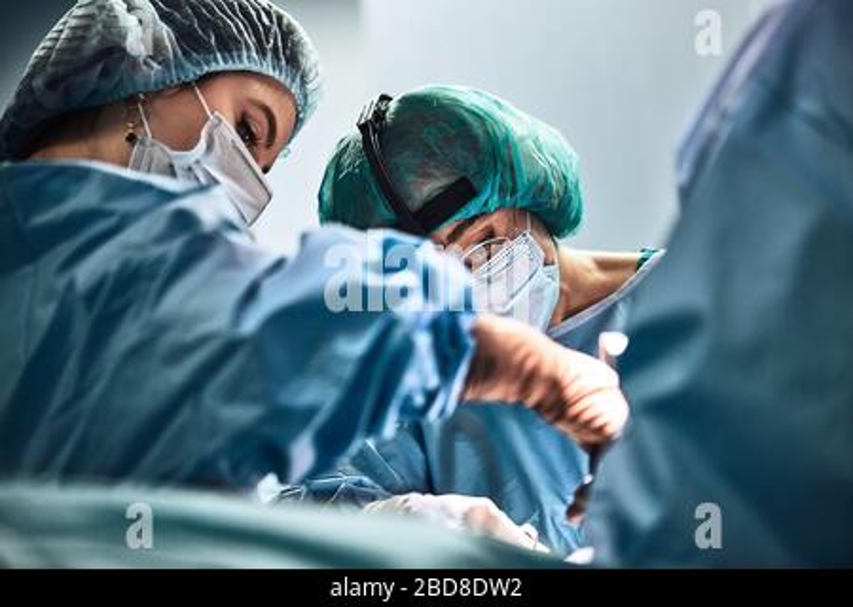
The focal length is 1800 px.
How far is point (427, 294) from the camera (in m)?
1.532
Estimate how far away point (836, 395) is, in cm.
128.8
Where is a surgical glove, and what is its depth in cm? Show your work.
Location: (461, 516)
Edges: (370, 503), (548, 551)
Size in the image = √((548 - 370)² + (551 - 503)²) = 184 px
Physical size ≈ 17.2 cm
Distance = focal length × physical size / size in the image = 1800 × 17.2 / 184 = 168.3 cm
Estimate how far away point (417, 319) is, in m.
1.528
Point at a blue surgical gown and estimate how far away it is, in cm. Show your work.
Location: (486, 448)
Edges: (281, 497), (660, 258)
Size in the image = √((660 - 281)² + (497 - 258)²) = 448 px
Physical size ≈ 43.7 cm
Distance = focal length × physical size / size in the image = 1800 × 43.7 / 448 = 175.6 cm
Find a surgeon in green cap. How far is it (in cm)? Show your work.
Location: (514, 275)
Edges: (465, 90), (495, 533)
Size in the image = √((495 - 465)² + (533 - 90)²) = 444 px
Physical size ≈ 43.3 cm
Distance = focal length × physical size / size in the image = 1800 × 43.3 / 444 = 175.5 cm
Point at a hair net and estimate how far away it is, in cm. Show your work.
Location: (452, 154)
Edges: (328, 164), (577, 160)
Size in the image = √((577 - 328)² + (164 - 160)²) = 249 px
Physical size ≈ 24.2 cm
Distance = focal length × physical size / size in the image = 1800 × 24.2 / 249 = 174.9 cm
